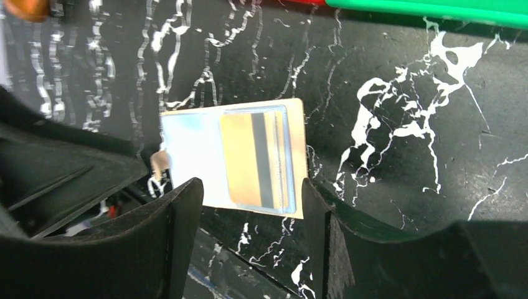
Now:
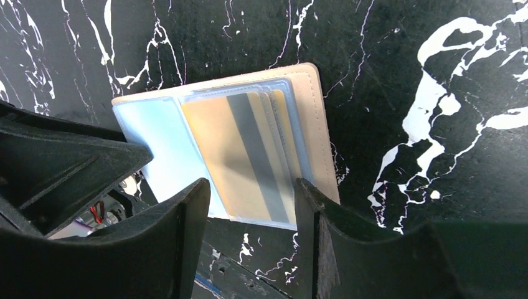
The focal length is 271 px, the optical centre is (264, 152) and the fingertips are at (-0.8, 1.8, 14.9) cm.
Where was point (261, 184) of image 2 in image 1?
[260, 177]
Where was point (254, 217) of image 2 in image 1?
[250, 204]
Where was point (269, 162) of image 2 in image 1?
[269, 160]
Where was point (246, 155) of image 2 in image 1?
[254, 155]
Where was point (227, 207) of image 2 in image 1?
[232, 197]
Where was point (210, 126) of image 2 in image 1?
[235, 133]
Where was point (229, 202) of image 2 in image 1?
[234, 193]
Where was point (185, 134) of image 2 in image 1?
[215, 139]
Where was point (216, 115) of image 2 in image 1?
[241, 125]
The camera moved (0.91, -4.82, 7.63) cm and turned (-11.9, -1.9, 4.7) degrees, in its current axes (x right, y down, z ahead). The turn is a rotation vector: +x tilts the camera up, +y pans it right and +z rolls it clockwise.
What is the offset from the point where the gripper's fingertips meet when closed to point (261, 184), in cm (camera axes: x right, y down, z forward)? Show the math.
Same point in image 1: (260, 177)
Lens distortion: small
Corrected for the turn = (260, 177) rotated by (11.9, 1.9, -4.7) degrees = (269, 120)
Shift in y = 120 - 184 = -64 px
Pixels from centre = 120 - 152 = -32 px
Depth = (focal length * move down - pixels from centre * move ahead) / shift = (271 * (-4.82) - (-32) * 7.63) / (-64) = (-1306.22 - (-244.16)) / (-64) = -1062.06 / (-64) = 16.6 cm
Right of the camera = (x - centre x) * depth / focal length = (261 - 264) * 16.6 / 271 = -0.2 cm
Down from the camera = (y - centre y) * depth / focal length = (184 - 152) * 16.6 / 271 = 2.0 cm
From the fingertips = (right, down, depth) - fingertips = (-0.2, 2.0, 16.6) - (-0.8, 1.8, 14.9) = (0.6, 0.2, 1.7) cm
Is that point where the fingertips would close? maybe
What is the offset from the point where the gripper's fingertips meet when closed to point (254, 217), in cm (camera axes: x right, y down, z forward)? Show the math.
Same point in image 1: (250, 204)
Lens distortion: small
Corrected for the turn = (250, 204) rotated by (11.9, 1.9, -4.7) degrees = (261, 148)
Shift in y = 148 - 217 = -69 px
Pixels from centre = 148 - 152 = -4 px
Depth = (focal length * move down - pixels from centre * move ahead) / shift = (271 * (-4.82) - (-4) * 7.63) / (-69) = (-1306.22 - (-30.52)) / (-69) = -1275.7 / (-69) = 18.5 cm
Right of the camera = (x - centre x) * depth / focal length = (254 - 264) * 18.5 / 271 = -0.7 cm
Down from the camera = (y - centre y) * depth / focal length = (217 - 152) * 18.5 / 271 = 4.4 cm
From the fingertips = (right, down, depth) - fingertips = (-0.7, 4.4, 18.5) - (-0.8, 1.8, 14.9) = (0.1, 2.6, 3.6) cm
Is that point where the fingertips would close? no
